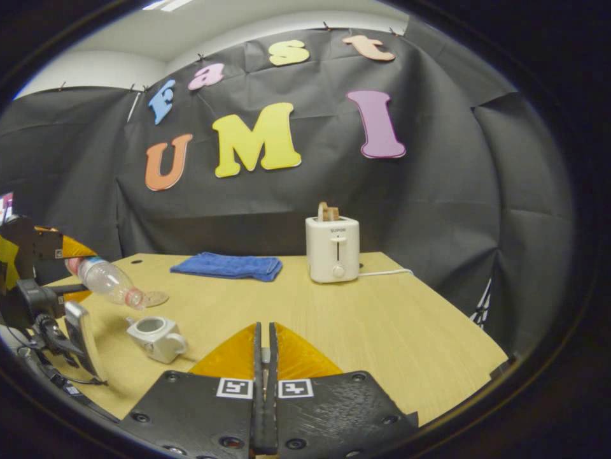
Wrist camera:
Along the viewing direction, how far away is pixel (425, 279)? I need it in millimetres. 611 mm
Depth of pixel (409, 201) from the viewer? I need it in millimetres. 604 mm
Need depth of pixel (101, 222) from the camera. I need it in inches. 27.3 in
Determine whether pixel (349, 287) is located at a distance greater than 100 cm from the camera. No
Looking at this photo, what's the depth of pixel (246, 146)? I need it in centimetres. 71.0 cm
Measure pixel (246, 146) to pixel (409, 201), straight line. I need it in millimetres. 635 mm
